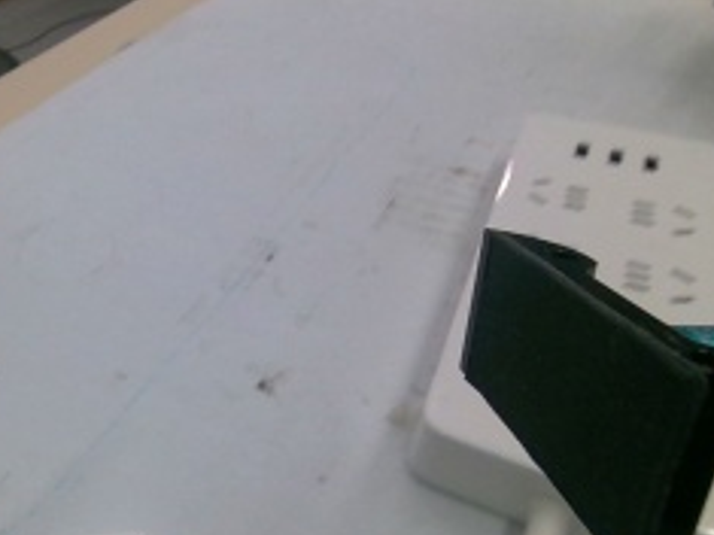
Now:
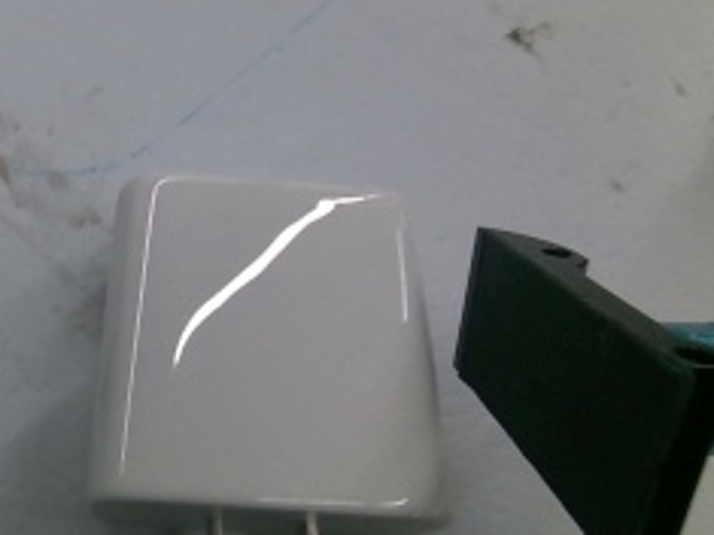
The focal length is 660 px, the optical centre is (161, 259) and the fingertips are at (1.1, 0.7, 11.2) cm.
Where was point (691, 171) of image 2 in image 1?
[369, 459]
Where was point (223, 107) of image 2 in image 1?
[81, 473]
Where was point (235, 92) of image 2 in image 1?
[88, 461]
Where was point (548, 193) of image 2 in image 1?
[278, 493]
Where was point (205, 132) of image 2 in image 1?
[71, 492]
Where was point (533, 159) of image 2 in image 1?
[269, 471]
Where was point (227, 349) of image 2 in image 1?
out of view
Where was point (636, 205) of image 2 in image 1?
[333, 490]
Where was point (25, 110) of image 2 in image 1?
out of view
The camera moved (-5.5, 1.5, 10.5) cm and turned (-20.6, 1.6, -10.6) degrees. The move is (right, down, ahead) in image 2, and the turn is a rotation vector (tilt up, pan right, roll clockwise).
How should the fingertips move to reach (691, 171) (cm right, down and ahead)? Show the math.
In image 1: (369, 459)
Lens distortion: small
With the camera's turn undone = (369, 459) rotated by (20.6, -1.6, 10.6) degrees = (322, 247)
Parallax in x = 322 - 691 = -369 px
Pixels from centre = 322 - 161 = 161 px
Depth = (focal length * move right - pixels from centre * move ahead) / parallax = (660 * (-5.5) - 161 * 10.5) / (-369) = (-3630 - 1690.5) / (-369) = -5320.5 / (-369) = 14.4 cm
Right of the camera = (x - centre x) * depth / focal length = (691 - 161) * 14.4 / 660 = 11.6 cm
Down from the camera = (y - centre y) * depth / focal length = (171 - 259) * 14.4 / 660 = -1.9 cm
Offset = (right, down, depth) - fingertips = (11.6, -1.9, 14.4) - (1.1, 0.7, 11.2) = (10.5, -2.6, 3.2) cm
Between the fingers? no
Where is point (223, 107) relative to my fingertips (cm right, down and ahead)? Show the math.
In image 1: (81, 473)
Lens distortion: small
With the camera's turn undone = (81, 473) rotated by (20.6, -1.6, 10.6) degrees = (51, 211)
Parallax in x = 51 - 223 = -172 px
Pixels from centre = 51 - 161 = -110 px
Depth = (focal length * move right - pixels from centre * move ahead) / parallax = (660 * (-5.5) - (-110) * 10.5) / (-172) = (-3630 - (-1155)) / (-172) = -2475 / (-172) = 14.4 cm
Right of the camera = (x - centre x) * depth / focal length = (223 - 161) * 14.4 / 660 = 1.4 cm
Down from the camera = (y - centre y) * depth / focal length = (107 - 259) * 14.4 / 660 = -3.3 cm
Offset = (right, down, depth) - fingertips = (1.4, -3.3, 14.4) - (1.1, 0.7, 11.2) = (0.3, -4.0, 3.2) cm
Between the fingers? no
